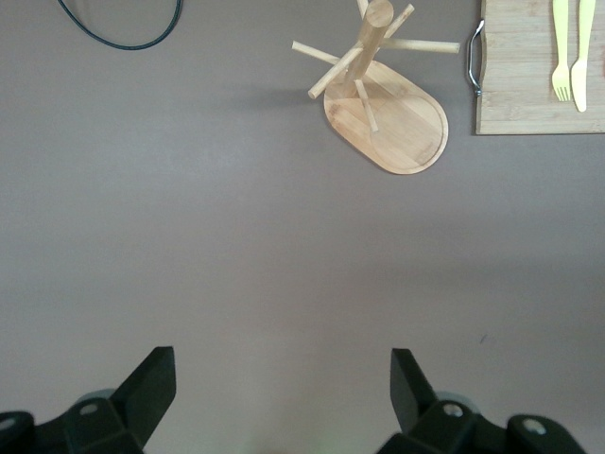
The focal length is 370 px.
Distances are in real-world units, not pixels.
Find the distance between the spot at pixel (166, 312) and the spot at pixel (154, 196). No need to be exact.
21 cm

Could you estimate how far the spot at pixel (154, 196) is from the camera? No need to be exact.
63 cm

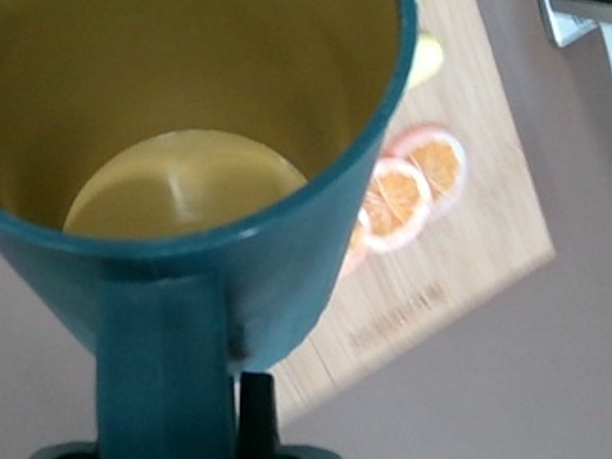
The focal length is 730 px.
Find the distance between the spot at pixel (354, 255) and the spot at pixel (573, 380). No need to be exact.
25 cm

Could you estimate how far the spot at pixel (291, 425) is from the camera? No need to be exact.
51 cm

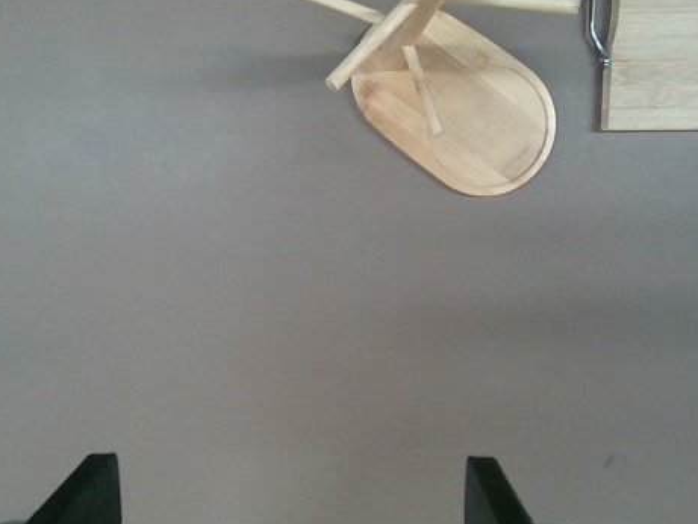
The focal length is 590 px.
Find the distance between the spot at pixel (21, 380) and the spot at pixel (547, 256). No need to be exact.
58 cm

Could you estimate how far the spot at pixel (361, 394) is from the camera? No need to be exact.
64 cm

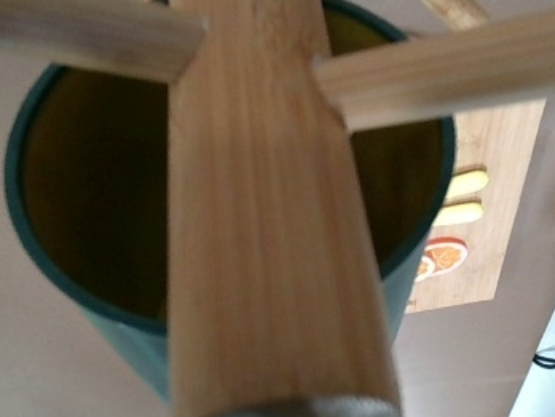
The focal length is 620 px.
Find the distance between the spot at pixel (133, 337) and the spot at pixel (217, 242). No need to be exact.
3 cm

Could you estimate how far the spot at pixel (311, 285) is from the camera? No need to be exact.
6 cm

